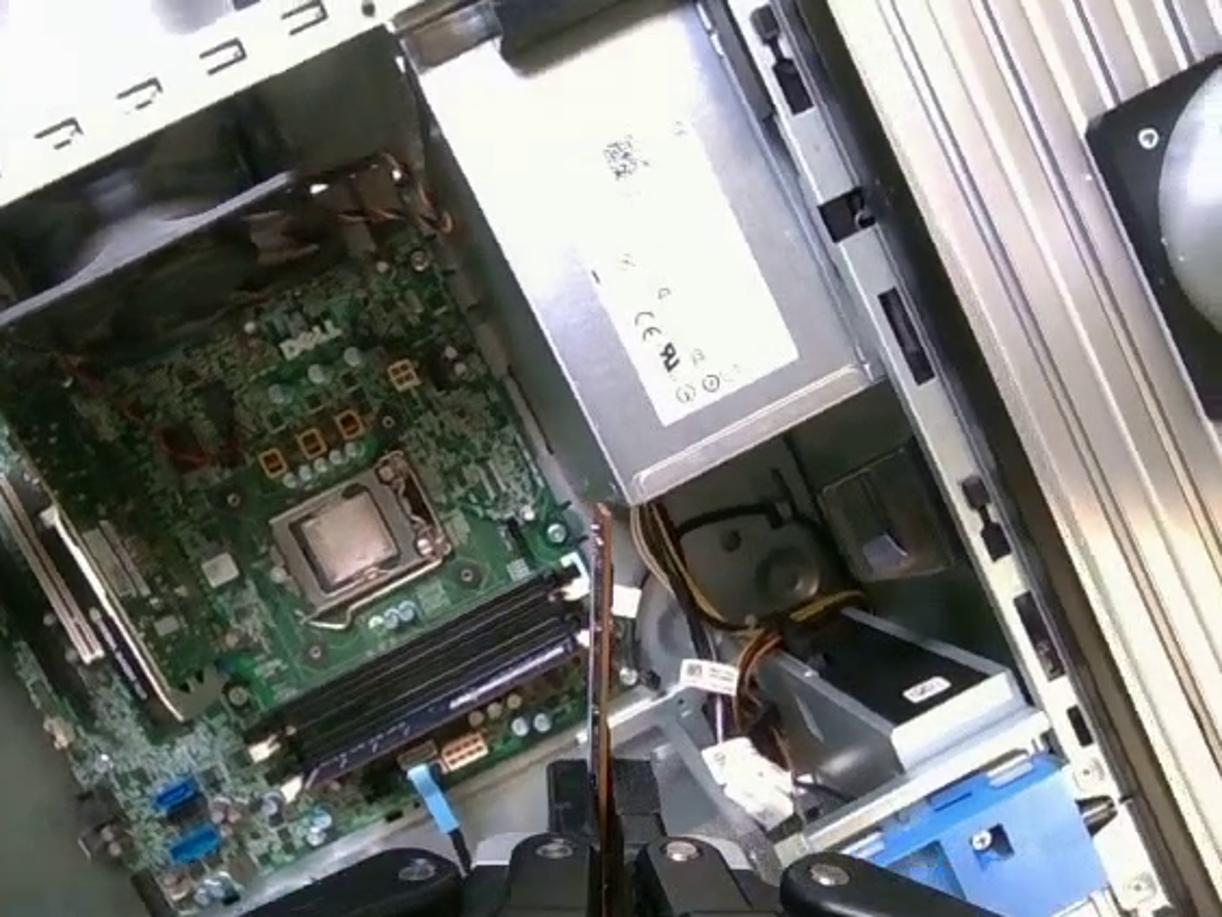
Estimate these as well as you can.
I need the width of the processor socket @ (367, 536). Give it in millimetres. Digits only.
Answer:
67
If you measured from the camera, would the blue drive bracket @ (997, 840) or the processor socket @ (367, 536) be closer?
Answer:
blue drive bracket
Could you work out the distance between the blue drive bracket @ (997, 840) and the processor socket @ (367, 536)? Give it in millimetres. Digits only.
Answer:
256
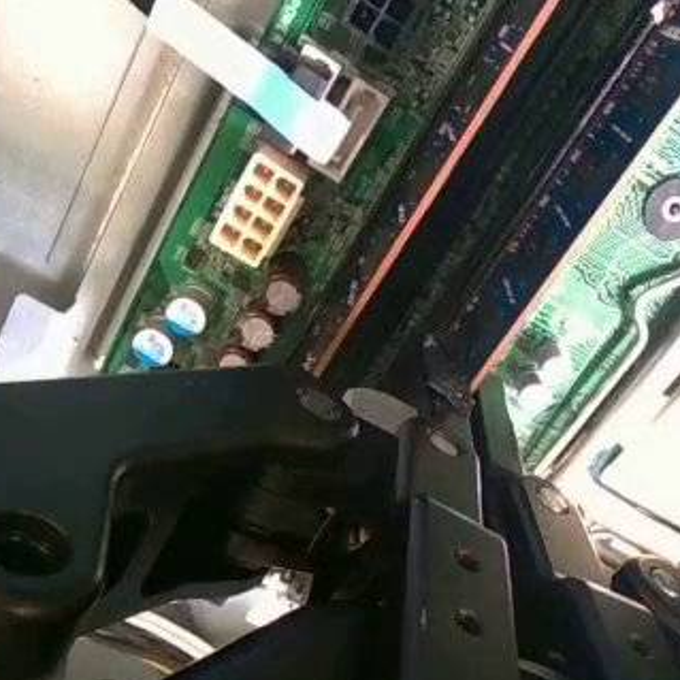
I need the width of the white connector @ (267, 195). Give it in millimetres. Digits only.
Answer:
11
